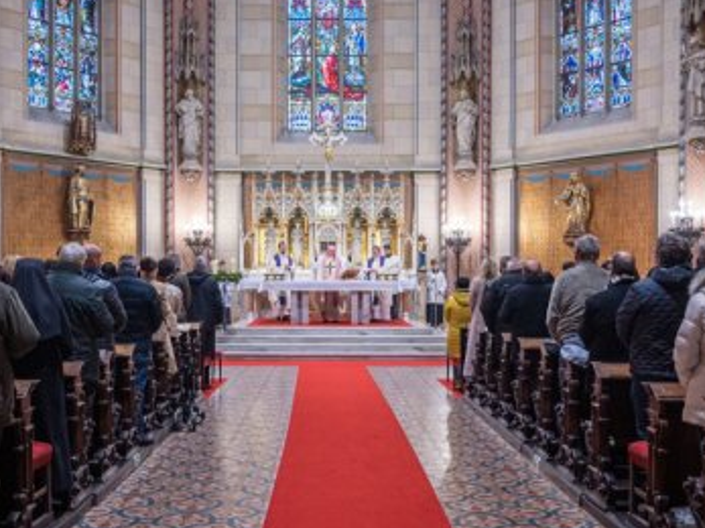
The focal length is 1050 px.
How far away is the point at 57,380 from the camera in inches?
264

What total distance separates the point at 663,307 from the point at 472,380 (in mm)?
6411

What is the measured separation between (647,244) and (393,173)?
20.4ft

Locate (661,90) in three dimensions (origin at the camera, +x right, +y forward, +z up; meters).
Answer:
(6.01, 20.40, 3.39)

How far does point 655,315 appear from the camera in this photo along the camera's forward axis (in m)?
6.49

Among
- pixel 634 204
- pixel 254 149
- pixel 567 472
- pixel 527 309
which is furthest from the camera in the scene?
pixel 254 149

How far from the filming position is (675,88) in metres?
19.9

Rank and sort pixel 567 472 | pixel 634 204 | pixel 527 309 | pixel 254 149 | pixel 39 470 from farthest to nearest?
pixel 254 149 → pixel 634 204 → pixel 527 309 → pixel 567 472 → pixel 39 470

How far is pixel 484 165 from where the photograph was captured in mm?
23608

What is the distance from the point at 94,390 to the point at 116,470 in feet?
2.27

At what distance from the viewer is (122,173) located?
73.5 ft

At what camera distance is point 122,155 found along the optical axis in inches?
881

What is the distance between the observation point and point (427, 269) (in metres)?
22.1

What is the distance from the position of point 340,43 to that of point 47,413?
748 inches

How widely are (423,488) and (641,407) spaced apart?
2.02 meters

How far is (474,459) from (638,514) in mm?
2392

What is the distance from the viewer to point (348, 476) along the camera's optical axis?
842cm

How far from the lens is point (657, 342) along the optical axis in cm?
650

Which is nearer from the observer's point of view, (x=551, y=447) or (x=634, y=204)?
(x=551, y=447)

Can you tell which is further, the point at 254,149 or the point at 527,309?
the point at 254,149

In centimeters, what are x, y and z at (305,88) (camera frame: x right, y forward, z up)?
(-111, 2466, 417)

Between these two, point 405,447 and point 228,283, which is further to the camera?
point 228,283

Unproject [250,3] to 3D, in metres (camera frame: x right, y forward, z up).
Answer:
(-2.38, 24.18, 6.10)
